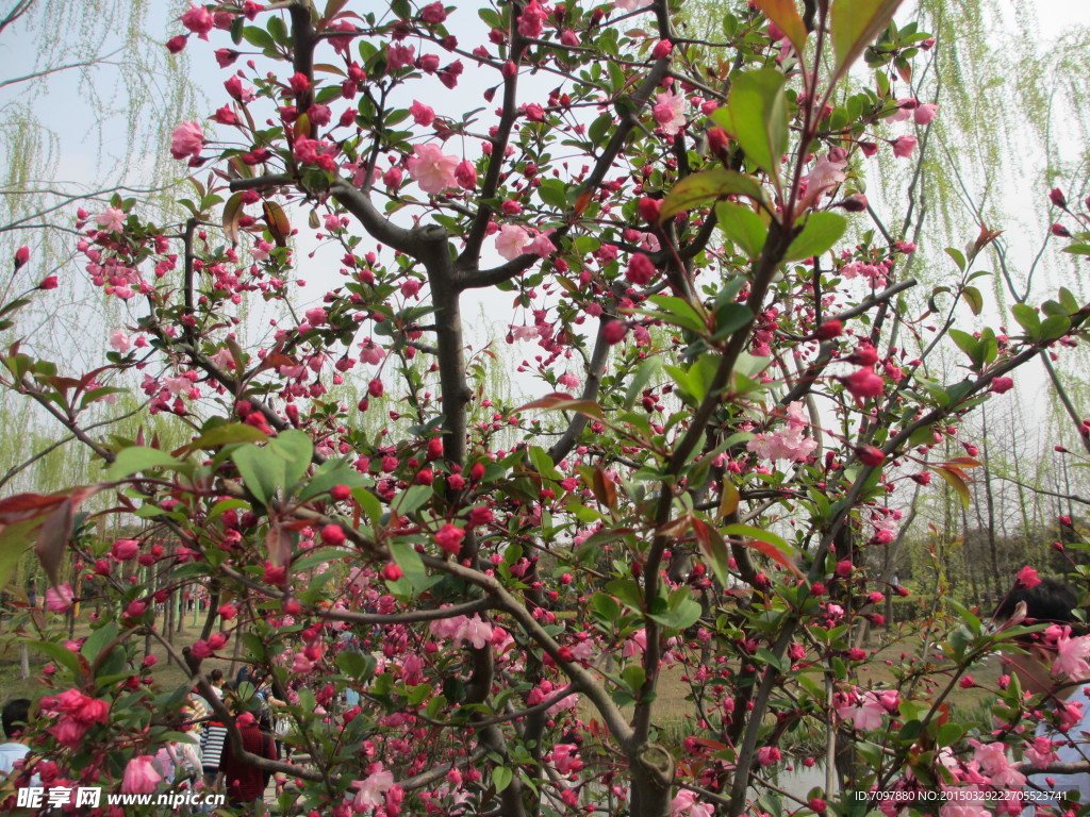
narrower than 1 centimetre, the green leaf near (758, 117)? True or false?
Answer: False
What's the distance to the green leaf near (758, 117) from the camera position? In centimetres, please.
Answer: It's roughly 30.4 centimetres from the lens.
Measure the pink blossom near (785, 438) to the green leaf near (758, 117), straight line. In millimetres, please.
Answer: Approximately 356 millimetres.
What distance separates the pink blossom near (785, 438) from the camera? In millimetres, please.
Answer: 615 millimetres from the camera.
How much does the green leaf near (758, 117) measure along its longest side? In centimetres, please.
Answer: 4.6 centimetres.
